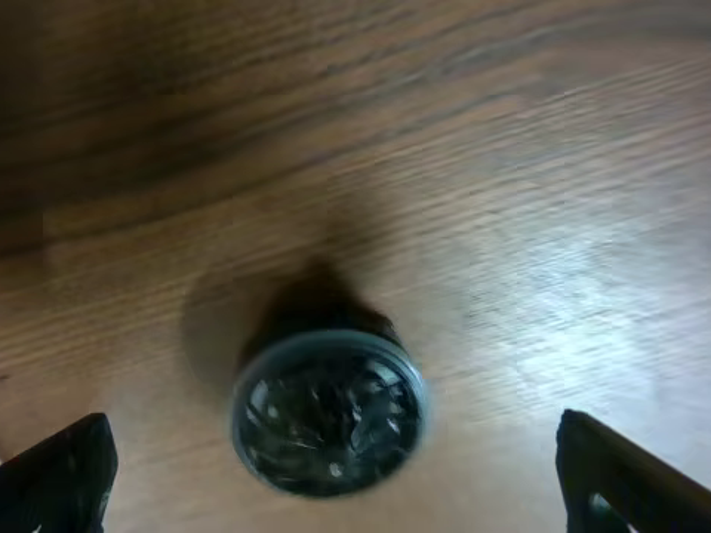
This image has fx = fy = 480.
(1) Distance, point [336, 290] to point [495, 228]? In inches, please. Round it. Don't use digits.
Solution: Two inches
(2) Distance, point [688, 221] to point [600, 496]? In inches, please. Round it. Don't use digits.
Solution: Four inches
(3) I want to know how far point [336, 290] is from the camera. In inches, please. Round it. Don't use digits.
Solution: Five inches
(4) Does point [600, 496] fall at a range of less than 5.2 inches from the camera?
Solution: Yep
